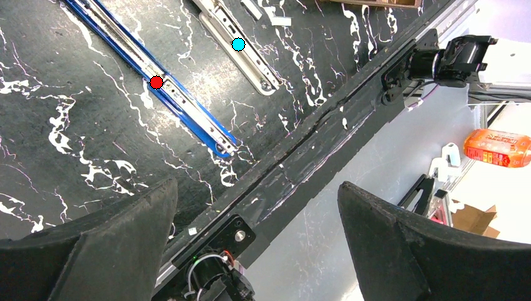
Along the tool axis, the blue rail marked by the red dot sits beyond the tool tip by 187 millimeters.
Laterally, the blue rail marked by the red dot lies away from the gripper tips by 121 millimeters left.
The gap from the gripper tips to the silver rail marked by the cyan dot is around 267 millimeters.
